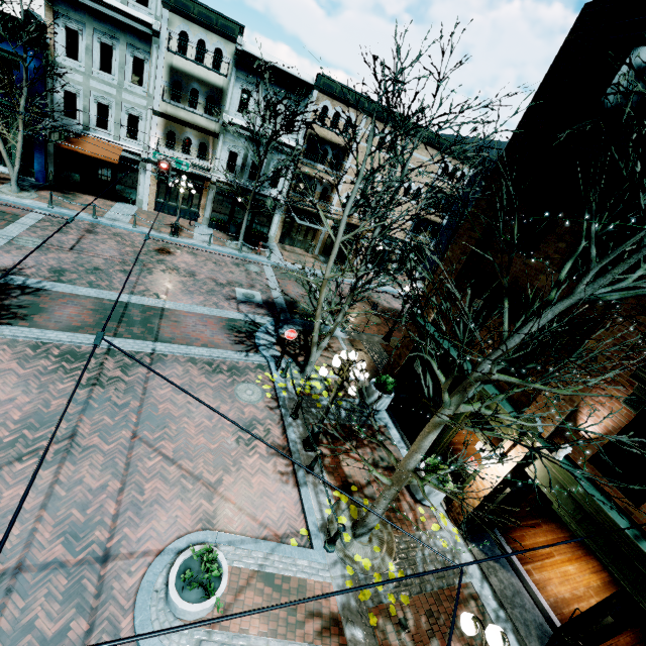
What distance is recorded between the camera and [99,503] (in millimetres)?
6879

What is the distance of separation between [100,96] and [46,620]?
24.4 meters

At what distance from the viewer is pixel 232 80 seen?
20188 mm

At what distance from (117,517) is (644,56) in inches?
594

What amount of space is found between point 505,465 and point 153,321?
41.6ft

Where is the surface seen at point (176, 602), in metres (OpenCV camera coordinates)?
(-2.48, 4.72, 5.46)

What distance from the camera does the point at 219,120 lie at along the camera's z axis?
20.5 meters

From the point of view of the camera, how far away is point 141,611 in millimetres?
5602

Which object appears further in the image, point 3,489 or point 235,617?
point 3,489

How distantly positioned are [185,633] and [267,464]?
3.86 m

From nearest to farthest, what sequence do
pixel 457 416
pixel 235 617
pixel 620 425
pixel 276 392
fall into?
pixel 235 617, pixel 620 425, pixel 457 416, pixel 276 392

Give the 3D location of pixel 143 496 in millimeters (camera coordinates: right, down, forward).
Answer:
(-4045, 3909, 7293)

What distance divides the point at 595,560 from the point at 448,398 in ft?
31.4

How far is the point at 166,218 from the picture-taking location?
2266cm

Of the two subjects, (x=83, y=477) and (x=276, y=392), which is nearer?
(x=83, y=477)

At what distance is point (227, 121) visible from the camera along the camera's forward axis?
20.8 meters

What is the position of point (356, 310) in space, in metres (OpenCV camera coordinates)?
(2.20, -0.82, 20.98)

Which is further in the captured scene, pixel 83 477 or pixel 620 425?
pixel 83 477

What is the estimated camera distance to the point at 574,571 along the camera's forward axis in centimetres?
943

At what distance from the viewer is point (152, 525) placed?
688 cm

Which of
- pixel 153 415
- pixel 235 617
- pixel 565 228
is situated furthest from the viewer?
pixel 153 415

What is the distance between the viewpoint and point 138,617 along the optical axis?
5.53 meters

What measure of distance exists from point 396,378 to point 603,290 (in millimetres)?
8407
